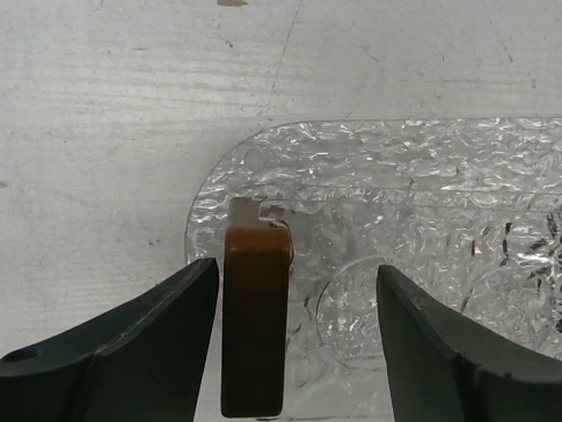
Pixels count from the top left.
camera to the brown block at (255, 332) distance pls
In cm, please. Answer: ~13 centimetres
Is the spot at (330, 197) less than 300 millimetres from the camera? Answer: Yes
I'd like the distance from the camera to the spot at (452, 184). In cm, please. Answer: ~22 centimetres
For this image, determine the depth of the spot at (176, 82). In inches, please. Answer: ~8 inches
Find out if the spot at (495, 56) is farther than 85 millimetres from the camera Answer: Yes
